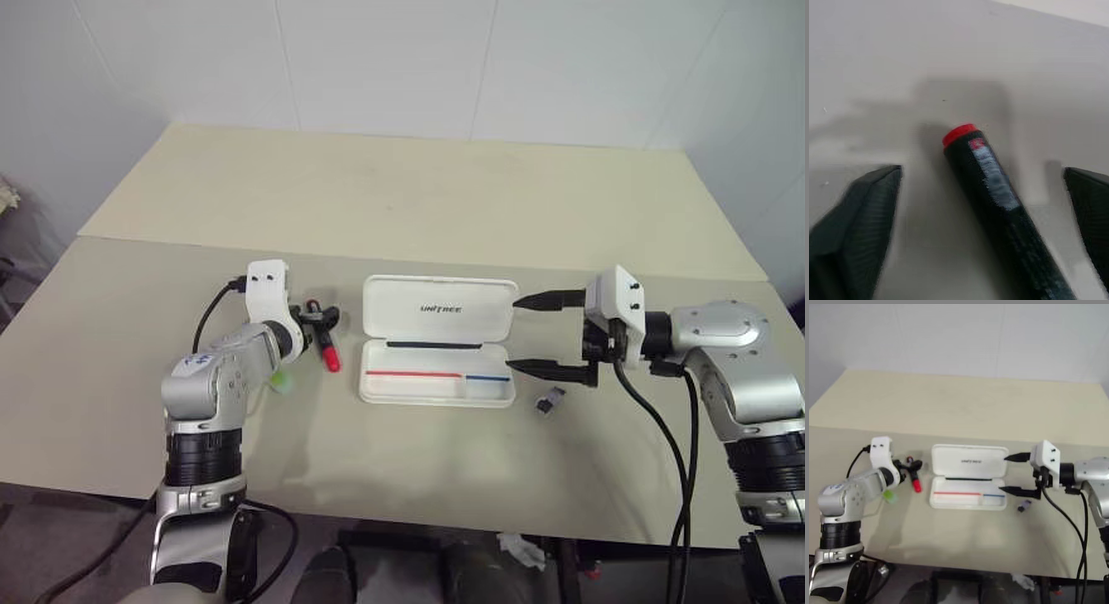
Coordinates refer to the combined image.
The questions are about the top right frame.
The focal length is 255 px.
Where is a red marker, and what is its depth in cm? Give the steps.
Pixel: (1002, 206)
Edge pixels: (987, 235), (1027, 213)
Size in the image = √((1027 - 987)² + (235 - 213)²) = 46 px
Actual size ≈ 1.7 cm
Distance from the camera = focal length · actual size / size in the image = 255 · 1.7 / 46 = 9.4 cm
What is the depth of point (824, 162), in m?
0.099
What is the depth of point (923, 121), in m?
0.115
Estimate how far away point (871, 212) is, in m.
0.071
